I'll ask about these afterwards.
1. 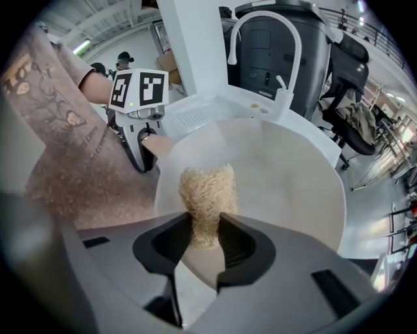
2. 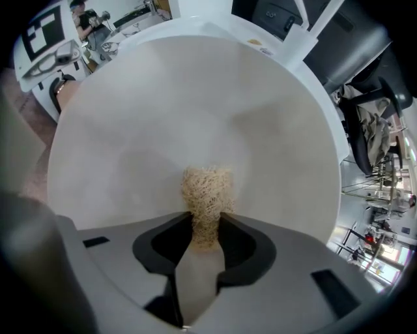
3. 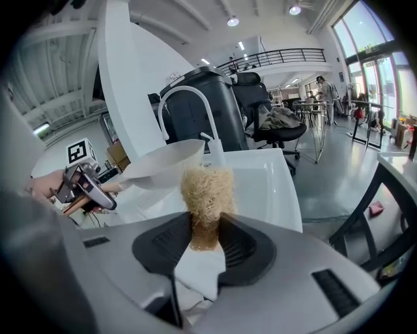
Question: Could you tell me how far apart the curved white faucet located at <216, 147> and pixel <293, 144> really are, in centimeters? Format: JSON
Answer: {"result_cm": 161.5}

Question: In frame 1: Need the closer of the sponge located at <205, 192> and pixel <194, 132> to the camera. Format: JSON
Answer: {"result": "sponge located at <205, 192>"}

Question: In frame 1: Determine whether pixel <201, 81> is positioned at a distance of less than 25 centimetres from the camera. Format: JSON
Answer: {"result": false}

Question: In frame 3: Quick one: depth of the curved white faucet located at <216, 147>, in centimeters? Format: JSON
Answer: {"result_cm": 39.6}

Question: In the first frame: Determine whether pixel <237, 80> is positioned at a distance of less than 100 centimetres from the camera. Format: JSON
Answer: {"result": true}

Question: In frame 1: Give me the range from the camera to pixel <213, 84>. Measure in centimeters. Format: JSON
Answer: {"result_cm": 52.7}

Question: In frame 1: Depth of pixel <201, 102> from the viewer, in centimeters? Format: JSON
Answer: {"result_cm": 51.9}

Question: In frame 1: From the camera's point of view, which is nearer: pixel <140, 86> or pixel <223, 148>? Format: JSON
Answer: {"result": "pixel <140, 86>"}

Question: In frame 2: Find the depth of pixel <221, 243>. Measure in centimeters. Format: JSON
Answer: {"result_cm": 9.0}

